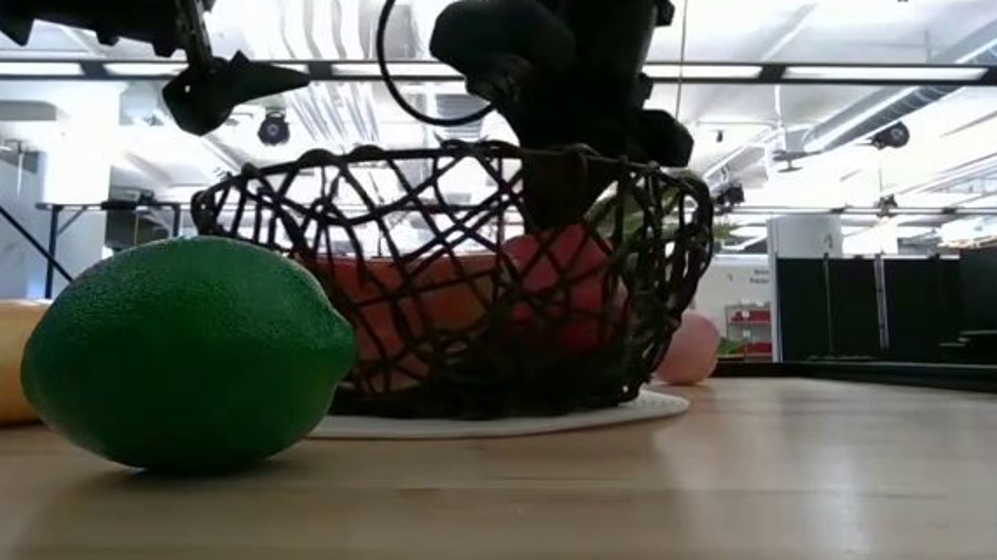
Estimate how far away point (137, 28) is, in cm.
40.0
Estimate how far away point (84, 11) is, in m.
0.394
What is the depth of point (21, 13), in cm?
41.0
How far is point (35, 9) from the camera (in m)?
0.401
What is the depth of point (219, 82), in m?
0.435
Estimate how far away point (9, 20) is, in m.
0.402
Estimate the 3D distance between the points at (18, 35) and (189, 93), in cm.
11.9
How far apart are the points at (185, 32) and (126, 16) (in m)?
0.038
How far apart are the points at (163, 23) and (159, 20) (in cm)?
1.3
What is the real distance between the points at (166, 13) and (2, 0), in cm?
10.6
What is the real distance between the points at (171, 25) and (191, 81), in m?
0.040
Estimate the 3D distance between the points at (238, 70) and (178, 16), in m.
0.055
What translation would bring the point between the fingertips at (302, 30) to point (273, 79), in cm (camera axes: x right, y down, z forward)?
-2.9, 2.7, 2.3
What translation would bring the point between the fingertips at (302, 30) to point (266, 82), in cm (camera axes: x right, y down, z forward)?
-3.4, 3.0, 2.1
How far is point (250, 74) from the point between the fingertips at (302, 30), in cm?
5.9
